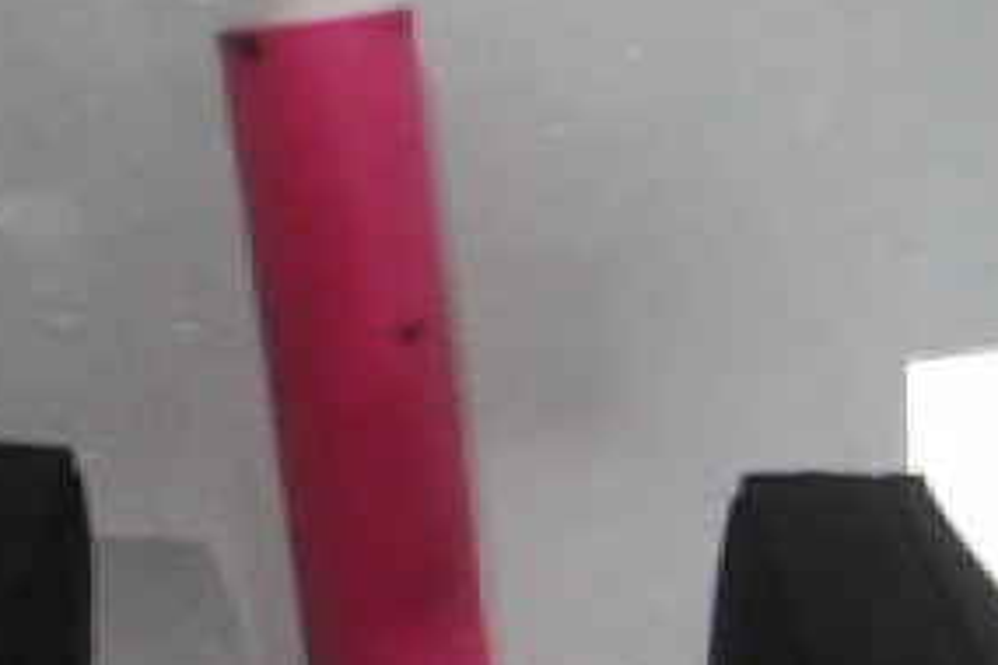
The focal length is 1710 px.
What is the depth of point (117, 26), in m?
0.143
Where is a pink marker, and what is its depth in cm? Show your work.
Pixel: (320, 54)
Edge pixels: (291, 538), (472, 514)
Apparent size = √((472 − 291)² + (538 − 514)²) = 183 px
Real size ≈ 1.5 cm
Distance from the camera = focal length × real size ÷ apparent size = 1710 × 1.5 ÷ 183 = 14.0 cm
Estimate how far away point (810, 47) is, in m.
0.146
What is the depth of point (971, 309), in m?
0.149
